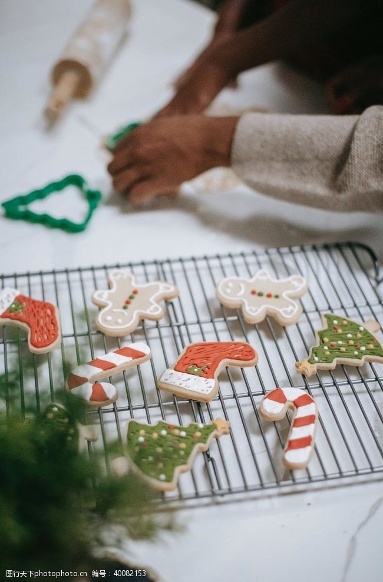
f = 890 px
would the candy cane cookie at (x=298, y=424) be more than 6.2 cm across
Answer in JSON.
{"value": false}
